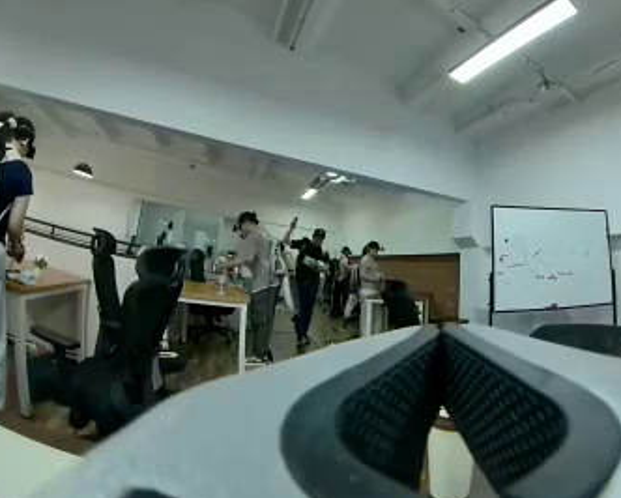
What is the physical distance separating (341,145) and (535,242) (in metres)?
2.142

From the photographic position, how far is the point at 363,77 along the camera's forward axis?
2906 mm

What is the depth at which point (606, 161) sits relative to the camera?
4.986ft

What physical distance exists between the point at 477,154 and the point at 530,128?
35.43 inches

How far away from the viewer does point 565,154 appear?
194.6 cm

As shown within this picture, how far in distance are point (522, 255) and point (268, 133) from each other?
100.81 inches

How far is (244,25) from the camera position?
256.7 cm

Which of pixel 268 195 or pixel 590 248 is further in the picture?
pixel 268 195

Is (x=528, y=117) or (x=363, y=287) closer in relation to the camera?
(x=528, y=117)

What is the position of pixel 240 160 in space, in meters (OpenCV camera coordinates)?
(-1.403, -1.635, 5.542)

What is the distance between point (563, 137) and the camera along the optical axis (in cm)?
195.1

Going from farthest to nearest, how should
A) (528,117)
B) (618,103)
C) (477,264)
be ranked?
(477,264), (528,117), (618,103)

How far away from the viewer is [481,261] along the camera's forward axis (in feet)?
10.270

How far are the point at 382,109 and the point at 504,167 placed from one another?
170.4 centimetres

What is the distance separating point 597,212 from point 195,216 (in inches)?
263.07

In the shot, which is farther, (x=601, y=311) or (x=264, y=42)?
(x=264, y=42)

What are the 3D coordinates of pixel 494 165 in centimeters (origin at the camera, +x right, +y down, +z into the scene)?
(228.2, -102.9, 293.6)

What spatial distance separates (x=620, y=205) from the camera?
144.1 centimetres

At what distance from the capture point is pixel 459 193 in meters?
3.215

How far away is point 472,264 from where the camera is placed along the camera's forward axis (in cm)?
328.6

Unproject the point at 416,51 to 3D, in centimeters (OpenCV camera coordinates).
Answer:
(95.1, -205.5, 234.6)

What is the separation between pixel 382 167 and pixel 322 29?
1597 millimetres

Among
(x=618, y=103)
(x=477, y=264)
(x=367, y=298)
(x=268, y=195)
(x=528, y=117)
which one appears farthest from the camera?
(x=268, y=195)
